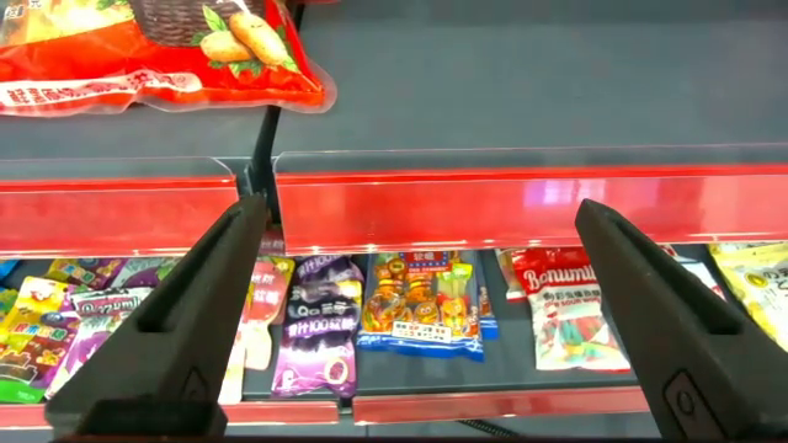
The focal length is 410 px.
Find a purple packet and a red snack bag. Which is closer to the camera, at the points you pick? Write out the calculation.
Purple packet: pixel (315, 361), depth ≈ 48.1 cm
Red snack bag: pixel (100, 54), depth ≈ 19.0 cm
Compare the depths: 19.0 < 48.1
Answer: red snack bag
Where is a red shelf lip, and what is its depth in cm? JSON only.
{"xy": [378, 410], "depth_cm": 46.8}
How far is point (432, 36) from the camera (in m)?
0.242
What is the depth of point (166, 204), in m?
0.168
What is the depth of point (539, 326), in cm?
49.7
